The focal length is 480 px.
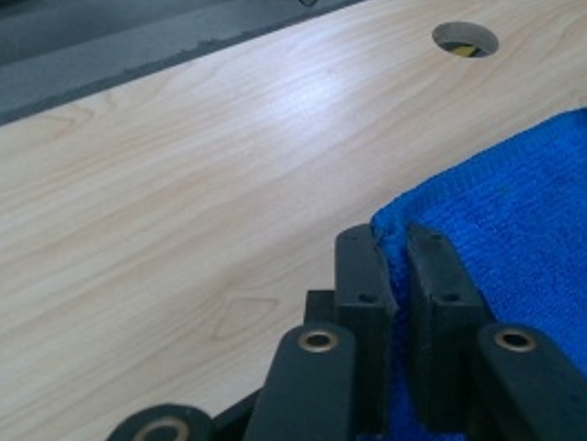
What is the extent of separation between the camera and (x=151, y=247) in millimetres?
234

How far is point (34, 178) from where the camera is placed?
265mm

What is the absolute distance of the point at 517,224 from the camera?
11.1 centimetres

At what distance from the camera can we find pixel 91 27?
1.482 m

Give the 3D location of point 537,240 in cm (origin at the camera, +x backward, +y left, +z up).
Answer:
(-11.2, -5.9, -0.5)

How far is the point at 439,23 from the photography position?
362 mm

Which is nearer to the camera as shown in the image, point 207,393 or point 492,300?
point 492,300

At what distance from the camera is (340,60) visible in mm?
330

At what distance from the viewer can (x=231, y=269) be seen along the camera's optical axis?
0.224m

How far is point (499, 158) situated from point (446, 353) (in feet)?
0.219

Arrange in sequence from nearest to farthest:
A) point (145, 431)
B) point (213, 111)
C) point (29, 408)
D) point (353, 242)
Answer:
point (145, 431) → point (353, 242) → point (29, 408) → point (213, 111)

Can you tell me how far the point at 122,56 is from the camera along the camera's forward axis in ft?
4.543

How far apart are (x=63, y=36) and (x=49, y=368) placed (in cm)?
149.4

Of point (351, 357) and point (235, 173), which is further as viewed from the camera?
point (235, 173)

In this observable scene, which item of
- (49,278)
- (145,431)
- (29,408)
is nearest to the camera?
(145,431)

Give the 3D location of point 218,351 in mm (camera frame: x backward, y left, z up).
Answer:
(-198, 30, -54)

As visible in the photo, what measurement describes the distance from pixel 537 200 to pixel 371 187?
14.1 centimetres

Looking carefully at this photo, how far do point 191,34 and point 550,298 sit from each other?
4.922 feet

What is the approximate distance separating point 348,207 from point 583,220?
0.449 ft

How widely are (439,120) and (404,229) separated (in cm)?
20.9

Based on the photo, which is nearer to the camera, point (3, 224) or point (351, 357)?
point (351, 357)

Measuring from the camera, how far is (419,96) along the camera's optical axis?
11.98 inches

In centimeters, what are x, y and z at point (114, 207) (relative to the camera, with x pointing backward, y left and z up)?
(-25.0, 8.9, 0.6)
